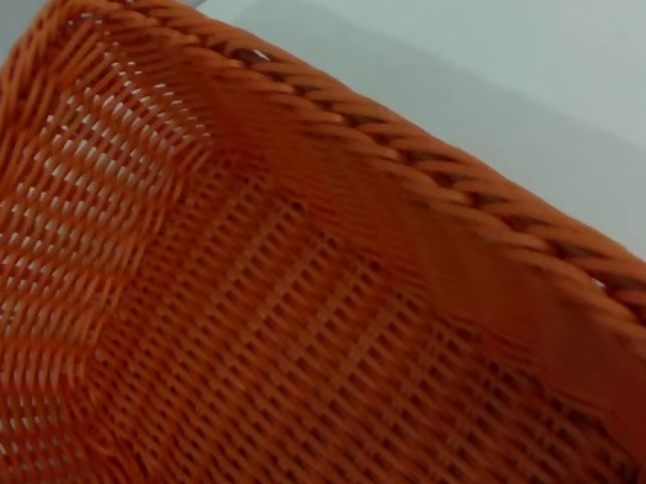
What's the z-distance of pixel (576,181) from the camera in mm? Use a full sentence. -> The distance between the camera and pixel (576,181) comes out to 326 mm.
Give me the depth of pixel (67,376). I need it in mm. Use a full sentence. -> The range from the camera to pixel (67,376) is 387 mm.
Camera-to-pixel (344,47) range in mm? Use a full sentence. -> From the viewpoint of this photo, pixel (344,47) is 399 mm away.
Give the 3D distance separating pixel (492,25) and pixel (576,181). I need it in mm. Use a full sentence. -> The Euclidean distance from pixel (492,25) to pixel (576,181) measures 80 mm.
Estimate the distance between the camera and pixel (562,165). I need it in mm. Use a full sentence. -> Pixel (562,165) has a depth from the camera of 331 mm.
Given 530 mm, is pixel (572,80) nearer the camera than that? Answer yes or no. -> yes
